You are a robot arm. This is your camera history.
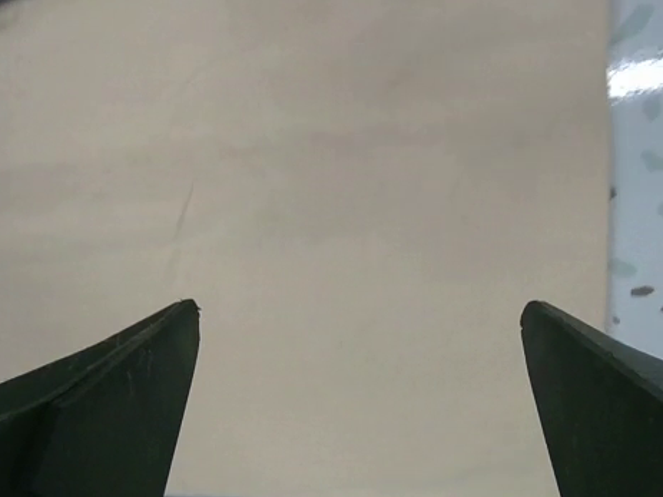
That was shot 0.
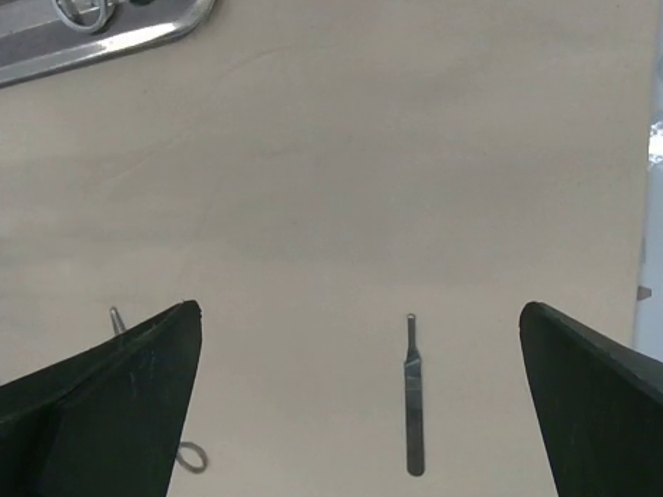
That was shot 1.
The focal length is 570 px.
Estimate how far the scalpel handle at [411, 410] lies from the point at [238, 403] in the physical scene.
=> Roughly 11.4 centimeters.
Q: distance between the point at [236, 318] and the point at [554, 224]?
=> Roughly 18.5 centimeters.
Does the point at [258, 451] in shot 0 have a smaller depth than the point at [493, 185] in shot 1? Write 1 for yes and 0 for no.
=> 0
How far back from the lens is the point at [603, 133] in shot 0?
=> Roughly 23.5 centimeters.
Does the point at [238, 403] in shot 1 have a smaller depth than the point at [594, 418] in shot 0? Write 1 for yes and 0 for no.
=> 0
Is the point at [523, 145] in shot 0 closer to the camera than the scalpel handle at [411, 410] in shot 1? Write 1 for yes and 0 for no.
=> 1
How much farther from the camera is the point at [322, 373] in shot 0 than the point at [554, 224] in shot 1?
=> 9.7 centimeters.
